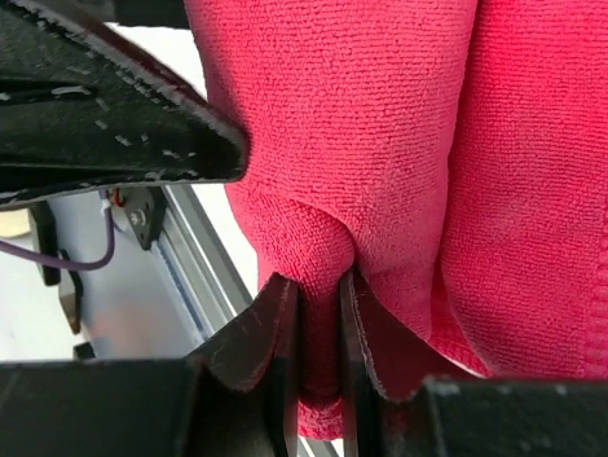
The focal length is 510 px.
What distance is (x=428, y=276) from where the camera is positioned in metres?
0.14

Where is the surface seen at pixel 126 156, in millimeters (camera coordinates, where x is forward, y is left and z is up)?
(114, 39, 16)

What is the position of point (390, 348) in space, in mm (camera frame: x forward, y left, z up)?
(83, -14, -20)

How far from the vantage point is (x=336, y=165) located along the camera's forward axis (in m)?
0.11

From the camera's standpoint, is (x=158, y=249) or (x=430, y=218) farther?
(x=158, y=249)

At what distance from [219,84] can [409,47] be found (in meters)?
0.04

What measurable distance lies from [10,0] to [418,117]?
0.08m

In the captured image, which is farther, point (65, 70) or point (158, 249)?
point (158, 249)

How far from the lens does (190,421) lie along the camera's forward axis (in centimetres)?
3.4

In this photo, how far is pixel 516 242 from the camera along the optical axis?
12.3 centimetres

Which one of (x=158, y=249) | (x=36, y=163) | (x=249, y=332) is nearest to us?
(x=249, y=332)

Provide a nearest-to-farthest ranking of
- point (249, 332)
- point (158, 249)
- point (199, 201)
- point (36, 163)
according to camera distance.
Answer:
1. point (249, 332)
2. point (36, 163)
3. point (199, 201)
4. point (158, 249)

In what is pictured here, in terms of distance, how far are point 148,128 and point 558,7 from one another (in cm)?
9.0

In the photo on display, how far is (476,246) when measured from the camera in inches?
5.18

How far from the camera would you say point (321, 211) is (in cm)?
11.8

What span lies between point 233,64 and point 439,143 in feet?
0.16

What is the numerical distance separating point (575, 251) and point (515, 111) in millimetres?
35

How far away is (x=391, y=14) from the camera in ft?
0.33

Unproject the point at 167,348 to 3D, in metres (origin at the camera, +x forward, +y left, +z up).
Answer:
(0.478, 0.125, -0.111)

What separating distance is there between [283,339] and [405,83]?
2.27 inches

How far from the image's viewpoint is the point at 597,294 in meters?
0.11

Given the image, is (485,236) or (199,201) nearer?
(485,236)

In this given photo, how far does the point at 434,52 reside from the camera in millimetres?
103
